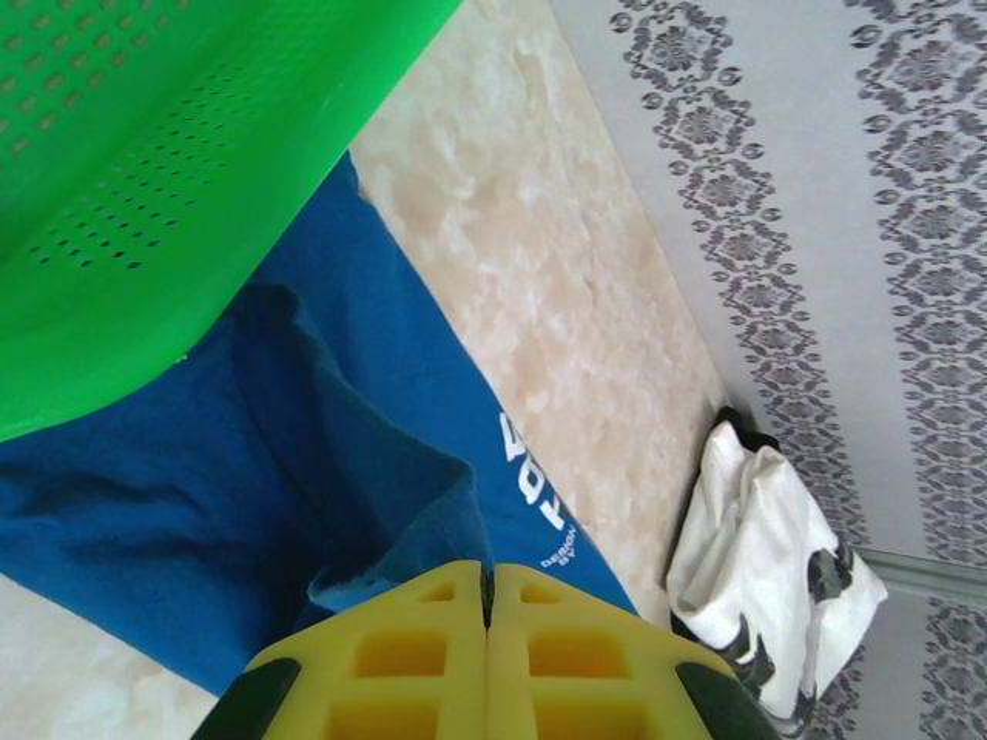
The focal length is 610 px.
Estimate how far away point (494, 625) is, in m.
0.072
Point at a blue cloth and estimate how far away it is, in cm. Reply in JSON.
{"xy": [327, 454], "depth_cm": 23.2}
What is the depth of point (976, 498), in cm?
64.9
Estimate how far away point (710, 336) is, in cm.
61.4
